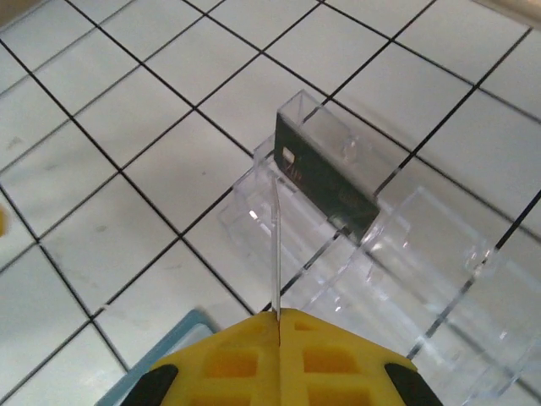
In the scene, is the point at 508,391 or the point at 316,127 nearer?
the point at 508,391

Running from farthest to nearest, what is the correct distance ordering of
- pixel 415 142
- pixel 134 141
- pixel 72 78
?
pixel 72 78 → pixel 134 141 → pixel 415 142

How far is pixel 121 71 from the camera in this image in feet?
1.26

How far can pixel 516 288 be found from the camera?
0.25 m

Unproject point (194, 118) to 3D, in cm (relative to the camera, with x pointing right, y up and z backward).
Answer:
(-7.8, 9.1, -34.6)

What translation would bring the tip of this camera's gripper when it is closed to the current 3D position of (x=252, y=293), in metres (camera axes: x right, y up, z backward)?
(-0.017, -0.037, -0.179)

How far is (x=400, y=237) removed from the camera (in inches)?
10.87

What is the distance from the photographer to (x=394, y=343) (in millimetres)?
246

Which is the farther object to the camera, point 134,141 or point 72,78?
point 72,78

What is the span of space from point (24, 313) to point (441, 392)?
1.117ft

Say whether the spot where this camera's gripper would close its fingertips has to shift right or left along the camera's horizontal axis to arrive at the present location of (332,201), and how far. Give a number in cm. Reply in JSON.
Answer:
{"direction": "right", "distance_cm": 3.8}

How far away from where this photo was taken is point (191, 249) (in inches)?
11.52

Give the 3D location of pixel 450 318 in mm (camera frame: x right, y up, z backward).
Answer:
(136, -84, -248)

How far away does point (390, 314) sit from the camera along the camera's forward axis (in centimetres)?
25.4

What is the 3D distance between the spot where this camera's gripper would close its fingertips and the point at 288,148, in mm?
154

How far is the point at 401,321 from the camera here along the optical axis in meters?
0.25

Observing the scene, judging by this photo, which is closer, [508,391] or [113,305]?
[508,391]

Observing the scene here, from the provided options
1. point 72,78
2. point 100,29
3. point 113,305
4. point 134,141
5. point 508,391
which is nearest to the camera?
point 508,391

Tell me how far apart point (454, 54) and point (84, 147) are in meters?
0.40

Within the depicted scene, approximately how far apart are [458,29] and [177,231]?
0.36 meters

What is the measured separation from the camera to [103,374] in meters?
0.26

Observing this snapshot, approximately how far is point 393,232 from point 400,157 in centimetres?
7.2

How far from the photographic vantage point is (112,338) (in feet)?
0.89

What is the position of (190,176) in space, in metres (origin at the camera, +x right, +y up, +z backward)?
(-0.076, 0.029, -0.321)

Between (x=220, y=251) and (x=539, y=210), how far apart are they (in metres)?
0.27

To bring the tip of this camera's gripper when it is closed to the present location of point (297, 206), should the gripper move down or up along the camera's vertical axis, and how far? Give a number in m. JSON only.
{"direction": "up", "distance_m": 0.034}

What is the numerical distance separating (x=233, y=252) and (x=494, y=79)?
30.1cm
